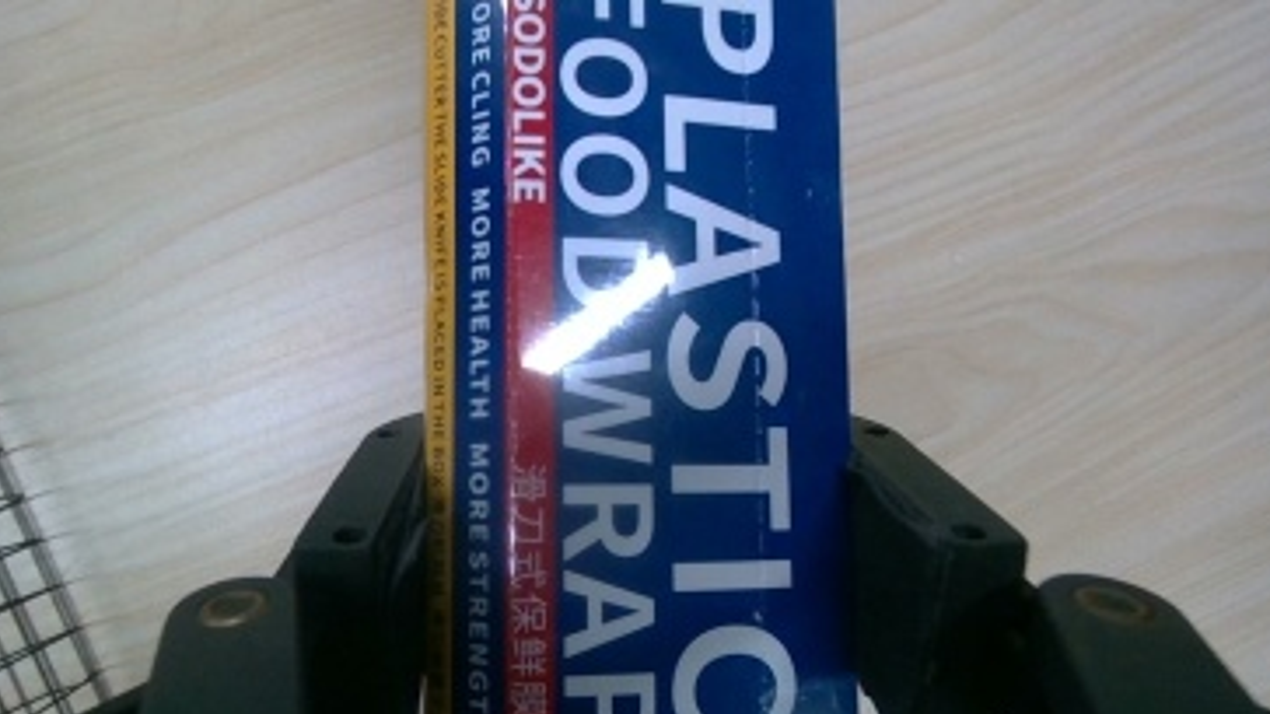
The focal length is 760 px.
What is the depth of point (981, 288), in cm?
23.6
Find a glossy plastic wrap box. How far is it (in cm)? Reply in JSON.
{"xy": [641, 708], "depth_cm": 8.0}
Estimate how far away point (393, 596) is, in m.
0.07
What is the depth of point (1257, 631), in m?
0.25
